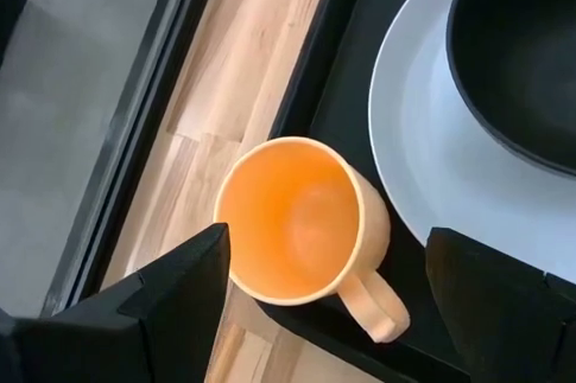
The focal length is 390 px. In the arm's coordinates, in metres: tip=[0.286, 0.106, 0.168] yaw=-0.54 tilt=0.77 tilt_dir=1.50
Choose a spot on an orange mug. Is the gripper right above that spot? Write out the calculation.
Orange mug: at (296, 223)
Where the gripper would land: (408, 274)
Gap right in the image ≈ -0.072 m
Gap up in the image ≈ 0.036 m
Image right, in the arm's axes = (cos(yaw), sin(yaw)) = (cos(-0.54), sin(-0.54)) = (0.858, -0.514)
Image up, in the arm's axes = (-sin(yaw), cos(yaw)) = (0.514, 0.858)
Move = gap right * image right + gap up * image up = -0.072 * (0.858, -0.514) + 0.036 * (0.514, 0.858) = (-0.043, 0.068) m
Goal = tip + move = (0.286, 0.106) + (-0.043, 0.068) = (0.243, 0.174) m
Length of the move = sqrt((-0.043)^2 + 0.068^2) = 0.080 m
Lined up (within 0.02 m)? 0.080 >= 0.02, so no
